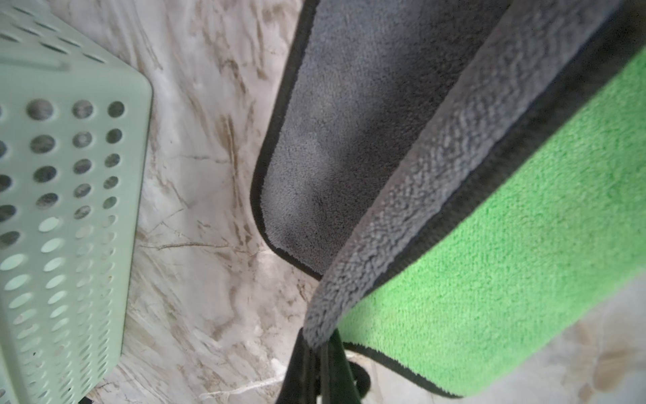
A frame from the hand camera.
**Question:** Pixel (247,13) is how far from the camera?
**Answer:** Around 4.2 in.

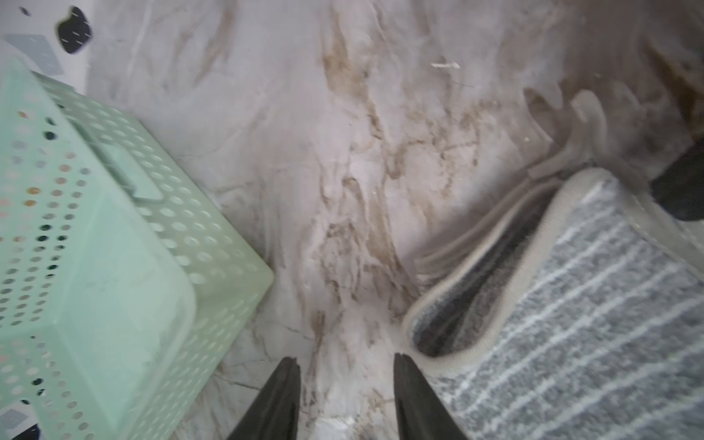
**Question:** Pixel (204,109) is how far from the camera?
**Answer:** Around 8.6 in.

